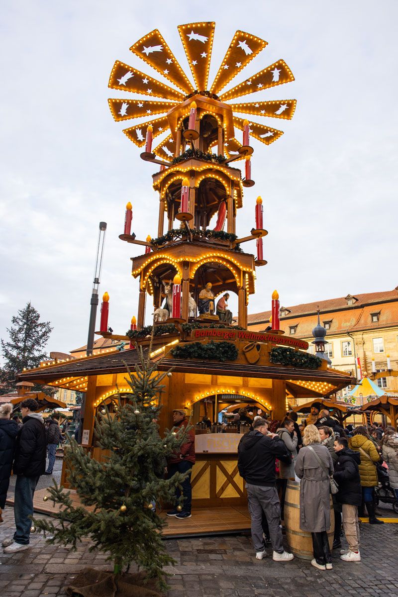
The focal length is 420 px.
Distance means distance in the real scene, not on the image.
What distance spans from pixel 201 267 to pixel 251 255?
2.01 m

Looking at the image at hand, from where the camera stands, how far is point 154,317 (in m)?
13.9

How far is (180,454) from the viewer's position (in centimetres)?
842

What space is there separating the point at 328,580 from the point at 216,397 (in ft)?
23.0

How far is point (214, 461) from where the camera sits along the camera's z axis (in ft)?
31.9

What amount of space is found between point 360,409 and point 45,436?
16.5 metres

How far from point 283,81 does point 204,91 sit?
3027mm

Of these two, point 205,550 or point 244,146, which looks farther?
point 244,146

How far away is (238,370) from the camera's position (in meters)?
9.70

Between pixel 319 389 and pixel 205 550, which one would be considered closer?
pixel 205 550

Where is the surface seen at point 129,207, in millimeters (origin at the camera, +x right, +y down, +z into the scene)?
(-2304, -2993, 13789)

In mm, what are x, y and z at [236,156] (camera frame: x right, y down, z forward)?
(1270, -4787, 14148)

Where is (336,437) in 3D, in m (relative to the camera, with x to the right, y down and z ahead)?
(2.61, 2.63, 7.94)

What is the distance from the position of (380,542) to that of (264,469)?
2.98 metres

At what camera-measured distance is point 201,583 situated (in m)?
5.34

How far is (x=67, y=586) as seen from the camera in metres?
4.93

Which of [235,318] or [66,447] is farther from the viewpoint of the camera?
[235,318]

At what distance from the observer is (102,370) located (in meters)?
9.62

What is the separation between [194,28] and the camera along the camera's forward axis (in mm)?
14516

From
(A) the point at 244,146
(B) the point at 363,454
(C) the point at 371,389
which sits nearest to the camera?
(B) the point at 363,454

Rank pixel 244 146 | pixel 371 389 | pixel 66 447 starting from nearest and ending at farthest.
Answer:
pixel 66 447 → pixel 244 146 → pixel 371 389

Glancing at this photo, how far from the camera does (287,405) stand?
1431cm

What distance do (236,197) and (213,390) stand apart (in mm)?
8251
